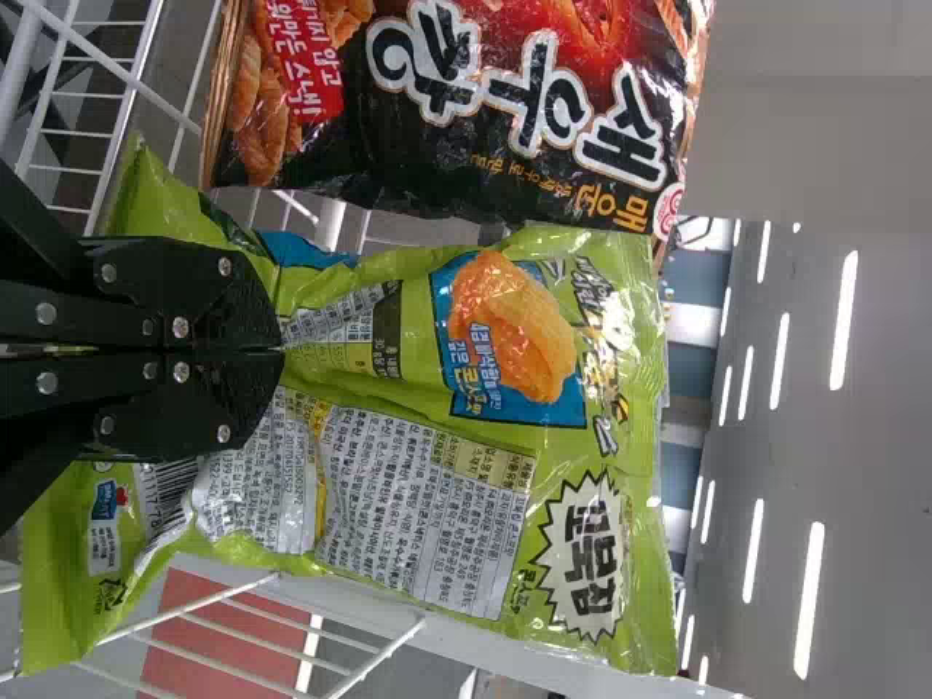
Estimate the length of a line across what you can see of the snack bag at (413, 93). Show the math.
Actual size: about 19.6 cm
Edge pixels: (215, 75), (693, 120)
Size in pixels = sqrt((693 - 215)^2 + (120 - 75)^2) = 480 px
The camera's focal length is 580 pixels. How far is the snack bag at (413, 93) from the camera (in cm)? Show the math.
Distance from the camera = focal length * actual size / size in pixels = 580 * 19.6 / 480 = 23.7 cm
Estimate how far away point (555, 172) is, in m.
0.229
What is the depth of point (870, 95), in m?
1.226
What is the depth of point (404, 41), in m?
0.211
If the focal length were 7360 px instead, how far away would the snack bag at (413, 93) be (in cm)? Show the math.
Distance from the camera = focal length * actual size / size in pixels = 7360 * 19.6 / 480 = 300.5 cm
